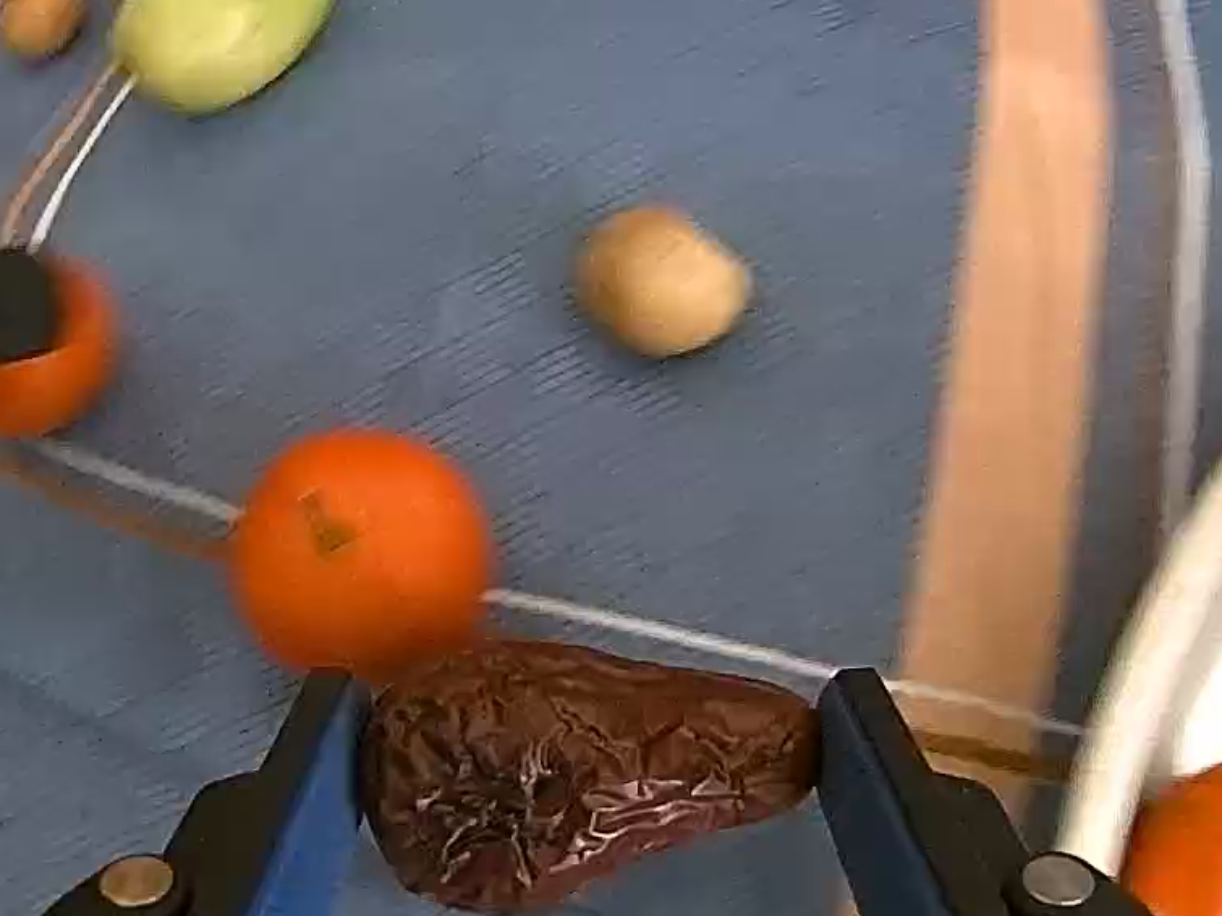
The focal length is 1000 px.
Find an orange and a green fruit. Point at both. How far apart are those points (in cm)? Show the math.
Orange: at (360, 547), depth ≈ 13.5 cm
Green fruit: at (225, 7), depth ≈ 18.1 cm
Offset across the image ≈ 11.1 cm
Depth offset = 18.1 - 13.5 = 4.6 cm
Total distance = sqrt(offset across the image^2 + depth offset^2) = sqrt(11.1^2 + 4.6^2) = 12.0 cm
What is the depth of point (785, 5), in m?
0.193
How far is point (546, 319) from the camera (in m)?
0.177
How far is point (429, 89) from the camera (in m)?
0.197
